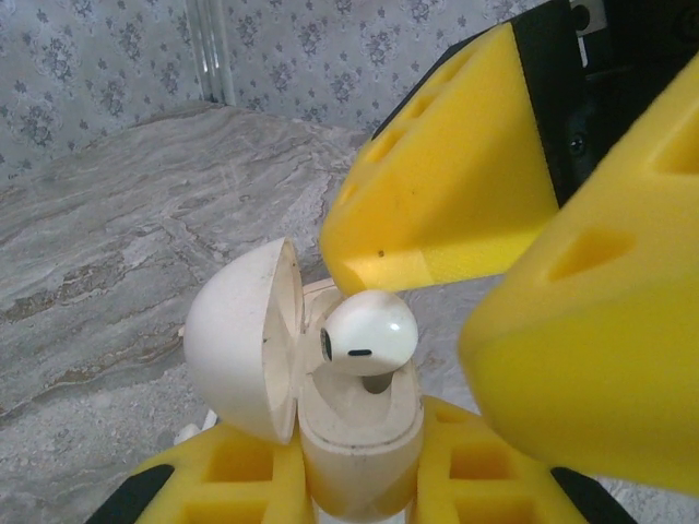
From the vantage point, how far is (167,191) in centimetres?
47.4

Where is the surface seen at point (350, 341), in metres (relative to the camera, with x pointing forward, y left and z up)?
(0.064, 0.000, -0.012)

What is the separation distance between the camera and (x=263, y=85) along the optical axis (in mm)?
705

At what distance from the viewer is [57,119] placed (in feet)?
1.765

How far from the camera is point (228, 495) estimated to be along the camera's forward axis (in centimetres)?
5.7

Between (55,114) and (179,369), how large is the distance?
1.434ft

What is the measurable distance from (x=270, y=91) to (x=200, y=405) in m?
0.574

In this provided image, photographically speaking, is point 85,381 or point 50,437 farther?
point 85,381

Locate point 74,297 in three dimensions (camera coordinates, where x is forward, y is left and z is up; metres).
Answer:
(0.343, 0.220, -0.028)

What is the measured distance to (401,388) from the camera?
0.066 m

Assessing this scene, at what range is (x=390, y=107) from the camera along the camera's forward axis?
633 millimetres

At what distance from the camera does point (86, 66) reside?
1.820ft

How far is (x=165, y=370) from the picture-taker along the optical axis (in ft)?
0.956

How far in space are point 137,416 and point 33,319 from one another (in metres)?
0.134

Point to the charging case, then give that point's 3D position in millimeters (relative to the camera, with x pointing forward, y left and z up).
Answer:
(354,437), at (60, -1, -25)

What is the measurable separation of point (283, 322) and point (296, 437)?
1.9cm

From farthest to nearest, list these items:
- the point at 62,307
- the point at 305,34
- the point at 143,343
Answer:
the point at 305,34 → the point at 62,307 → the point at 143,343

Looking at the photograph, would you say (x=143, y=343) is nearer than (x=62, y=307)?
Yes
